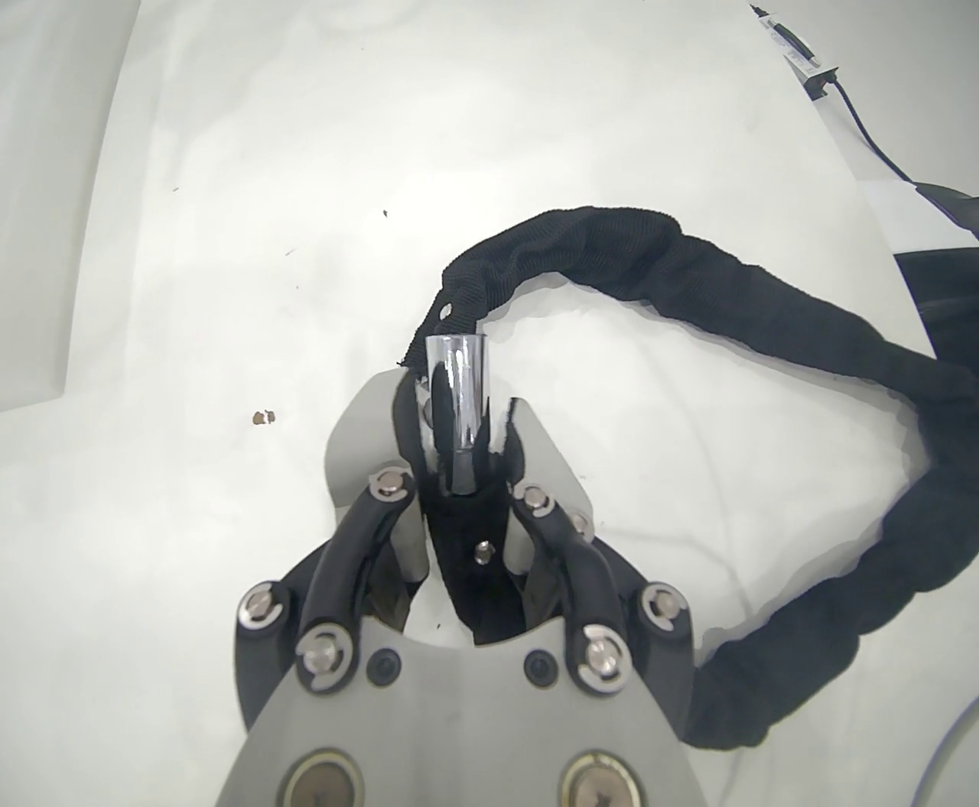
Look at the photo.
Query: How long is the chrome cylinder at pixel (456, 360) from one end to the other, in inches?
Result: about 1.9 in
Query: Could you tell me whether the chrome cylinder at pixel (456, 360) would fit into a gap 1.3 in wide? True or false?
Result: true
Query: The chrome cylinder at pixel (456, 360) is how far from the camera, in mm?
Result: about 113 mm
